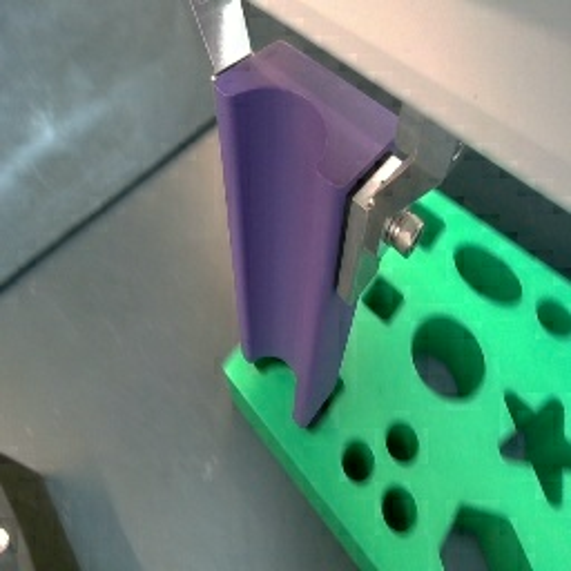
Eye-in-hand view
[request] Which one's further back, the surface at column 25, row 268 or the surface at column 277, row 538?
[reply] The surface at column 25, row 268
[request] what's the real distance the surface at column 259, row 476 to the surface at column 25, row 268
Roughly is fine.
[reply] 30 cm
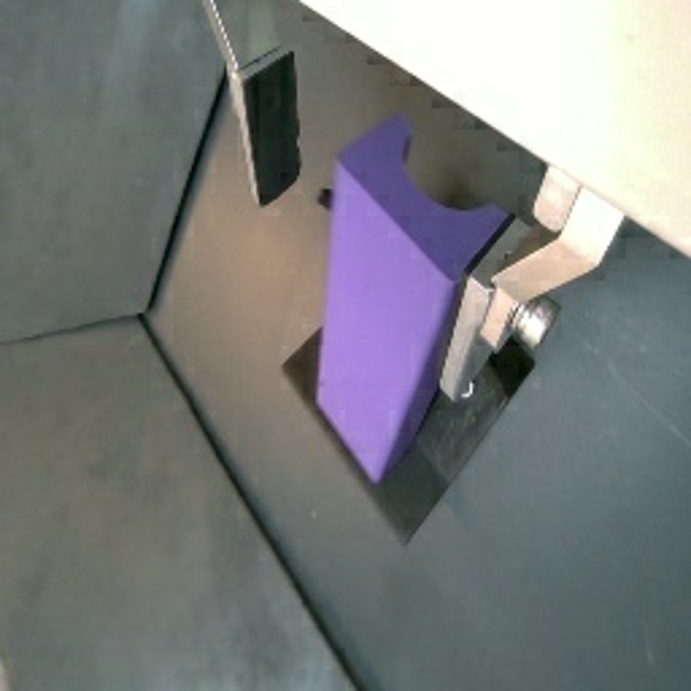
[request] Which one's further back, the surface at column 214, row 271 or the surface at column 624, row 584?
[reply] The surface at column 214, row 271
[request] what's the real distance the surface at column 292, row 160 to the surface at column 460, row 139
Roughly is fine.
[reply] 13 cm
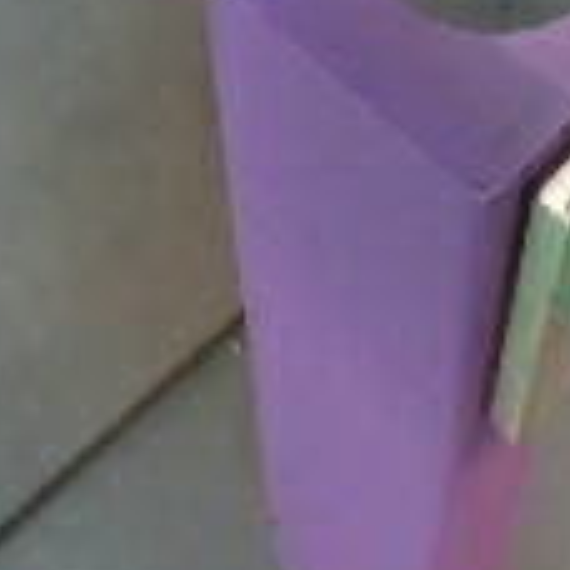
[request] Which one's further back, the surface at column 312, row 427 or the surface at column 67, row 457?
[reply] The surface at column 67, row 457
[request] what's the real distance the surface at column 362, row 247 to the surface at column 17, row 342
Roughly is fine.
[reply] 19 cm
